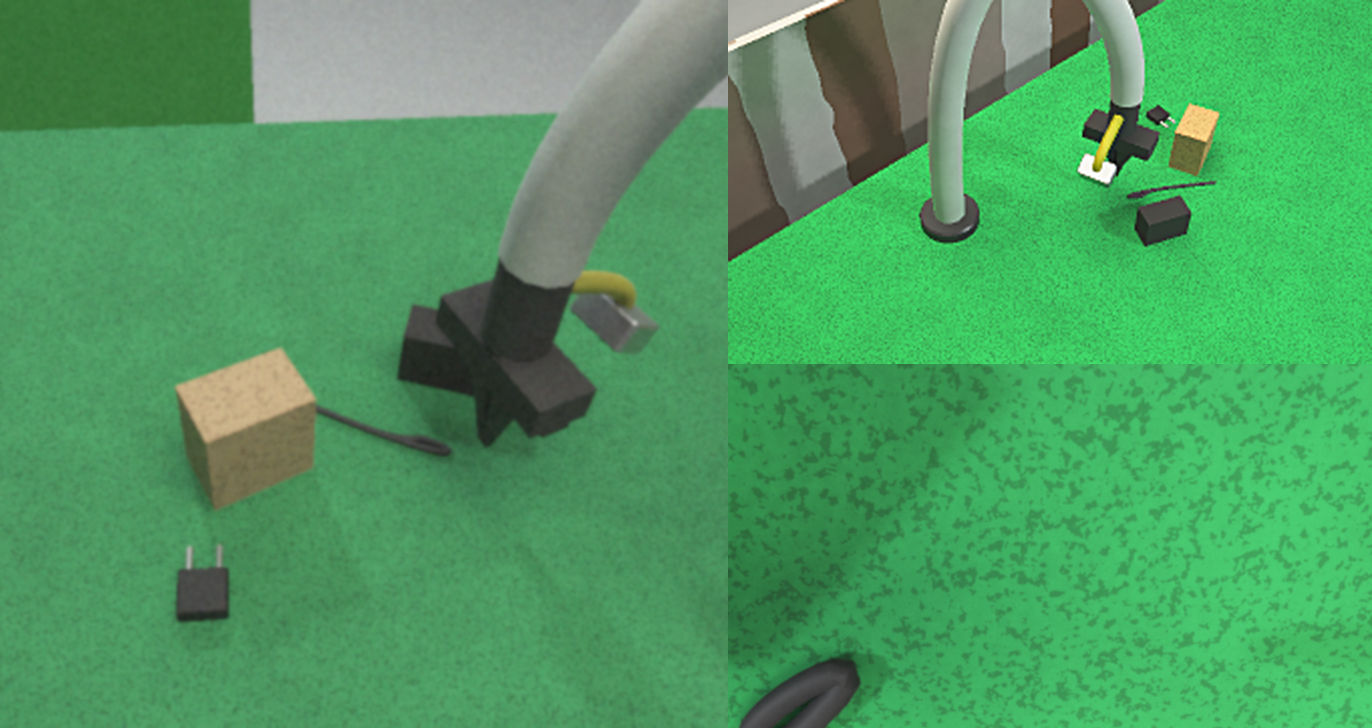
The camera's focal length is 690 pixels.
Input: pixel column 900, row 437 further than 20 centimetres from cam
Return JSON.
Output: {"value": false}
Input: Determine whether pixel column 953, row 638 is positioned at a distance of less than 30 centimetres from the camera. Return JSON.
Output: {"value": true}
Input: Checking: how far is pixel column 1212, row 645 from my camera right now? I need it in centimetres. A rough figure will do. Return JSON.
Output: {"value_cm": 14}
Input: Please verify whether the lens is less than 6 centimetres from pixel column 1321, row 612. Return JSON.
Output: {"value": false}
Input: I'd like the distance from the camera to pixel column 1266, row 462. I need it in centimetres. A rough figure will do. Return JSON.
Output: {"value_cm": 13}
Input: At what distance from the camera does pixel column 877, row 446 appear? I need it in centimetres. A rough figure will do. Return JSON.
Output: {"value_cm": 12}
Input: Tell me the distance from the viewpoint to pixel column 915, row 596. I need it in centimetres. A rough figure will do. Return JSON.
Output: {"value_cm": 13}
